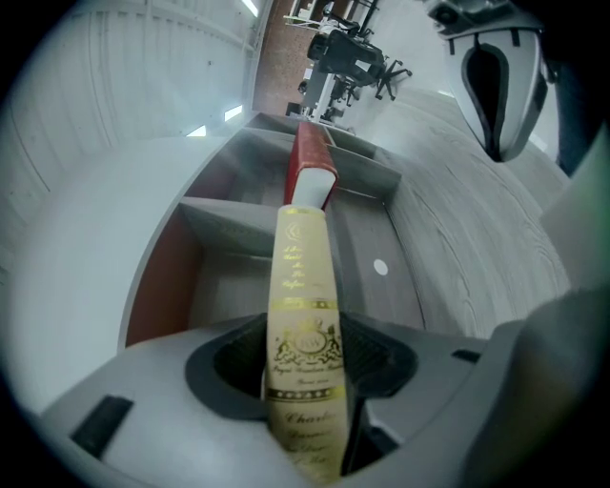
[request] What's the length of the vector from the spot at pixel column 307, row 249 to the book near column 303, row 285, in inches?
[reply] 1.0 in
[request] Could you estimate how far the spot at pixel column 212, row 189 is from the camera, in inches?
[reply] 9.4 in
